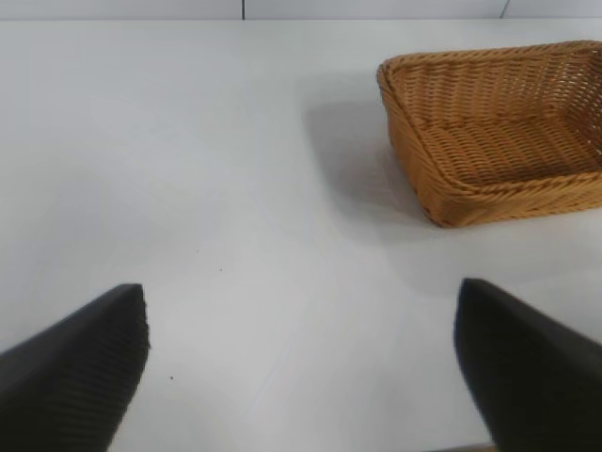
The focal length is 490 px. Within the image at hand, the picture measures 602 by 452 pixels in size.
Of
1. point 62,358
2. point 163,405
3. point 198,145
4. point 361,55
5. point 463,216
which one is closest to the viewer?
point 62,358

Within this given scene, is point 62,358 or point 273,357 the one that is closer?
point 62,358

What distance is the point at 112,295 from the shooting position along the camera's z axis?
110mm

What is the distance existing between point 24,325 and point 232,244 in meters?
0.170

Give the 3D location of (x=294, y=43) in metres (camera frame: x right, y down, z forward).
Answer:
(-0.016, -0.225, 0.645)

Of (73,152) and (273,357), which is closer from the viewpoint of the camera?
(273,357)

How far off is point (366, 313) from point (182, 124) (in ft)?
0.939

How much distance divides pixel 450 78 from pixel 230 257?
0.967 feet

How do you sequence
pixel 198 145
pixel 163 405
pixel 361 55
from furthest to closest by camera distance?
pixel 361 55
pixel 198 145
pixel 163 405

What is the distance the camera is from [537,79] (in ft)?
1.752

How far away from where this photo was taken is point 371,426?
34.6 cm

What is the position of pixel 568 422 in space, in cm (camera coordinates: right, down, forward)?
(4.2, 3.3, 7.8)

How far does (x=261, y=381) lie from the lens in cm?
35.9

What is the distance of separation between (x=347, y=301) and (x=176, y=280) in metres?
0.144

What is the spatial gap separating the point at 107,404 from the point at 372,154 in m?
0.451

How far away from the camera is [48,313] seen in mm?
379

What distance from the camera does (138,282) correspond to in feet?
1.323

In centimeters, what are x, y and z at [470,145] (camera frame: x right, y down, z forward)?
(17.7, -7.4, 52.8)

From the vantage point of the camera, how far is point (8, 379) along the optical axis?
75 millimetres

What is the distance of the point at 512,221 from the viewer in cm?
47.9

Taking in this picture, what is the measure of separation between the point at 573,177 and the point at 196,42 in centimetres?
46.5

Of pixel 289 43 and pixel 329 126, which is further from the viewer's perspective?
pixel 289 43

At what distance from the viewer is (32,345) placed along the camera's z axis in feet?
0.287
